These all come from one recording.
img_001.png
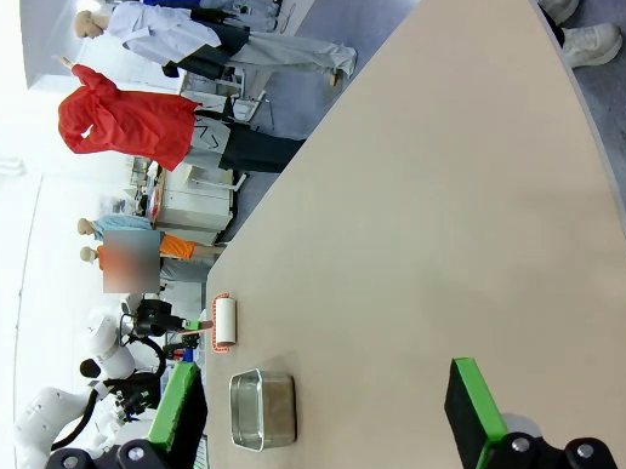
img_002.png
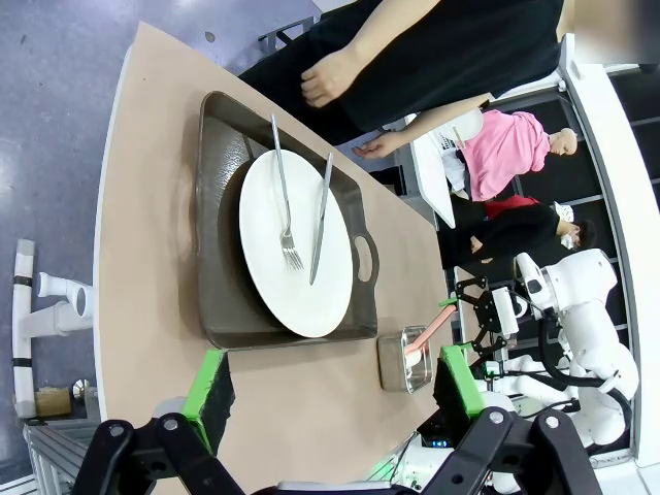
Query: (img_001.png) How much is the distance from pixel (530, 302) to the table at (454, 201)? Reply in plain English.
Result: They're about 12.1cm apart.
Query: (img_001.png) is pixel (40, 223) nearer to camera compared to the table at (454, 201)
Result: no
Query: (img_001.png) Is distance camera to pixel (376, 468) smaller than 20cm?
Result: no
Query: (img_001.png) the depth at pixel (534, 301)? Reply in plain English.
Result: Estimated at 27.6cm.
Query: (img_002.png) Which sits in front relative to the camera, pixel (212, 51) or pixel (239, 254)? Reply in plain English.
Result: Pixel (239, 254) is nearer.
